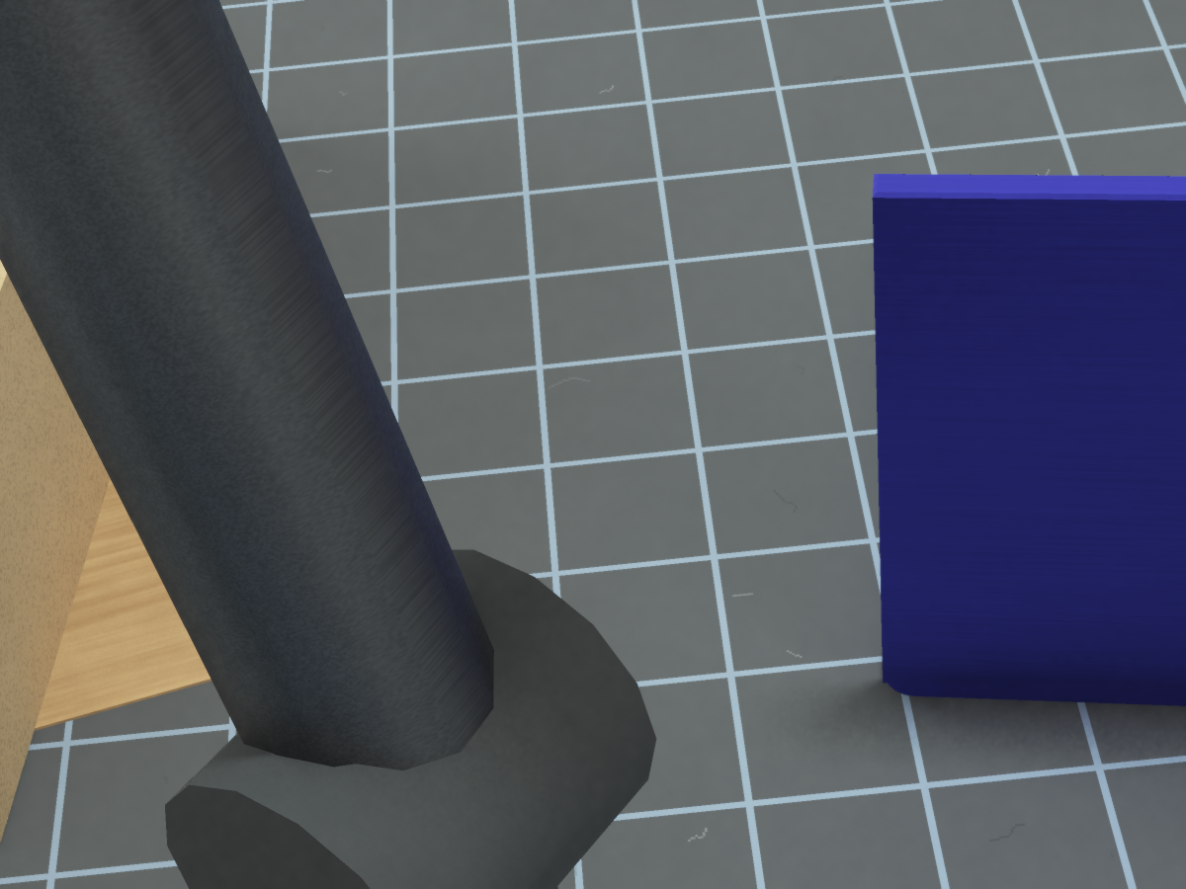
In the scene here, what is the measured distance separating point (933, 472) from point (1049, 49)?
15.52 inches

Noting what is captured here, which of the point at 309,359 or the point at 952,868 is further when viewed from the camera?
the point at 952,868

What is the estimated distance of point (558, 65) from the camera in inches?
42.09

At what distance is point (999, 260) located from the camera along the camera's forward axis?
63.4 cm

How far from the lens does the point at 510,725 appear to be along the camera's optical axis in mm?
511

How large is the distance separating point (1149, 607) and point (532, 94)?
0.410m

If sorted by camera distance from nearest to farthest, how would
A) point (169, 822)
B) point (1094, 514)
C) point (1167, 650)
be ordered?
point (169, 822) → point (1094, 514) → point (1167, 650)

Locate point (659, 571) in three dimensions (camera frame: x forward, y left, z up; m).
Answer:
(0.846, -0.022, -0.042)

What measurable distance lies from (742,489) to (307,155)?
26.9 centimetres

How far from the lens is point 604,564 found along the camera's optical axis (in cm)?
85.1

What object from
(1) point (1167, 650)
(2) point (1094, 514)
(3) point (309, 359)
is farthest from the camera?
(1) point (1167, 650)

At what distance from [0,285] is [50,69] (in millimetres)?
385

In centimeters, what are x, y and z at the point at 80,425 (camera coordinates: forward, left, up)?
(86.7, 17.4, 0.7)

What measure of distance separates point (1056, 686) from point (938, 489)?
105 mm

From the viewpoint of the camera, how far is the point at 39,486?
823 millimetres

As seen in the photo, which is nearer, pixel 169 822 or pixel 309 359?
pixel 309 359

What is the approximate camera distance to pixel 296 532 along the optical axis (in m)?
0.468

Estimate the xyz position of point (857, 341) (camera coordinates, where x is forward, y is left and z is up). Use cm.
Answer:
(92.4, -9.5, 3.7)

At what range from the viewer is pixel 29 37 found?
1.357ft

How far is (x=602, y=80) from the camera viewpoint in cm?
105.8

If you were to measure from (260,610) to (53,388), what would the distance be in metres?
0.385

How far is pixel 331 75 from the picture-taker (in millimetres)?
1077

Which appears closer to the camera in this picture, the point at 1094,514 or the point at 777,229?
the point at 1094,514
